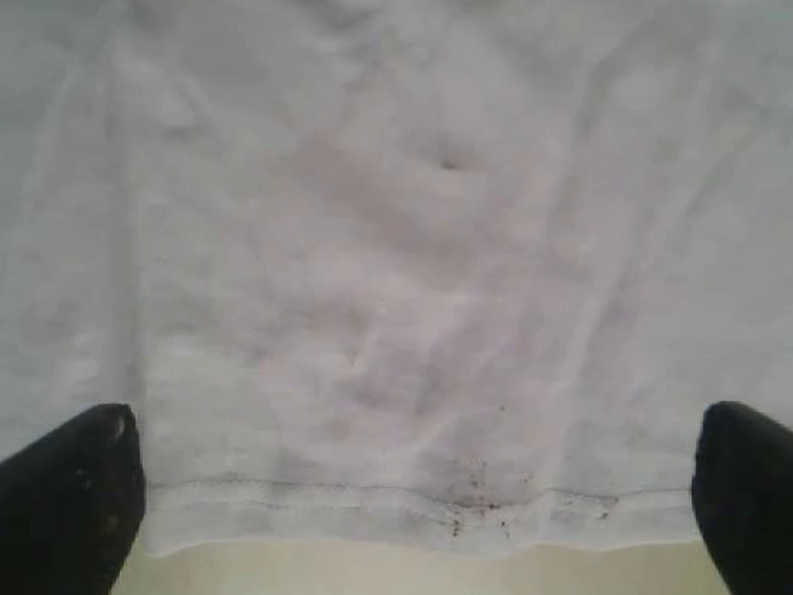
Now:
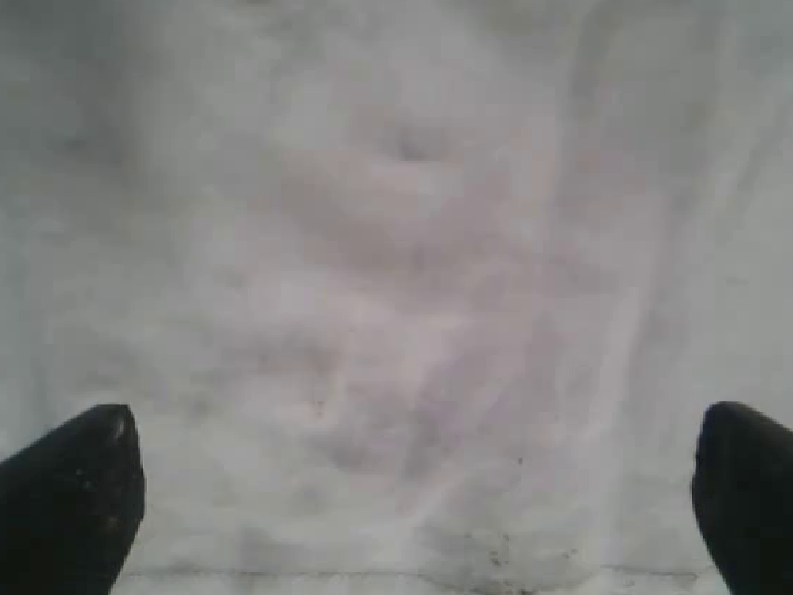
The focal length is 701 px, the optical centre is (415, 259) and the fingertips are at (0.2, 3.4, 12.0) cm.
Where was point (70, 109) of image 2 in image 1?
[179, 107]
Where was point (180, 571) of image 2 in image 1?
[227, 480]
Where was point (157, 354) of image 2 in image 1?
[228, 309]
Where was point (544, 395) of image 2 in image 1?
[525, 358]
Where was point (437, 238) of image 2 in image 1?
[458, 231]
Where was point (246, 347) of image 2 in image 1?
[299, 308]
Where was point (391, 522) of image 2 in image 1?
[397, 449]
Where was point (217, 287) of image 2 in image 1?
[282, 259]
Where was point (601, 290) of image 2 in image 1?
[579, 278]
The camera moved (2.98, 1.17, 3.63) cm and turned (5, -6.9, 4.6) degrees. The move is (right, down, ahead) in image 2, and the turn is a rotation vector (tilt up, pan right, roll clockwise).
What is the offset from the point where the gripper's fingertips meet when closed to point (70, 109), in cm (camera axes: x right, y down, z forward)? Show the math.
Match in image 1: (179, 107)
Lens distortion: small
Without the rotation = (179, 107) rotated by (-5, 6.9, -4.6) degrees = (264, 189)
Shift in x = 264 - 70 = 194 px
Pixels from centre = 264 - 415 = -151 px
Depth = (focal length × move right - pixels from centre × move ahead) / shift = (701 × 2.98 - (-151) × 3.63) / 194 = (2088.98 - (-548.13)) / 194 = 2637.11 / 194 = 13.6 cm
Right of the camera = (x - centre x) × depth / focal length = (70 - 415) × 13.6 / 701 = -6.7 cm
Down from the camera = (y - centre y) × depth / focal length = (109 - 259) × 13.6 / 701 = -2.9 cm
Offset = (right, down, depth) - fingertips = (-6.7, -2.9, 13.6) - (0.2, 3.4, 12.0) = (-6.9, -6.3, 1.6) cm
Between the fingers? no
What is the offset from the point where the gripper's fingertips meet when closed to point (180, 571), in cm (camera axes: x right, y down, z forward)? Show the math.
Match in image 1: (227, 480)
Lens distortion: small
Without the rotation = (227, 480) rotated by (-5, 6.9, -4.6) degrees = (331, 555)
Shift in x = 331 - 180 = 151 px
Pixels from centre = 331 - 415 = -84 px
Depth = (focal length × move right - pixels from centre × move ahead) / shift = (701 × 2.98 - (-84) × 3.63) / 151 = (2088.98 - (-304.92)) / 151 = 2393.9 / 151 = 15.9 cm
Right of the camera = (x - centre x) × depth / focal length = (180 - 415) × 15.9 / 701 = -5.3 cm
Down from the camera = (y - centre y) × depth / focal length = (571 - 259) × 15.9 / 701 = 7.1 cm
Offset = (right, down, depth) - fingertips = (-5.3, 7.1, 15.9) - (0.2, 3.4, 12.0) = (-5.5, 3.7, 3.9) cm
Between the fingers? no
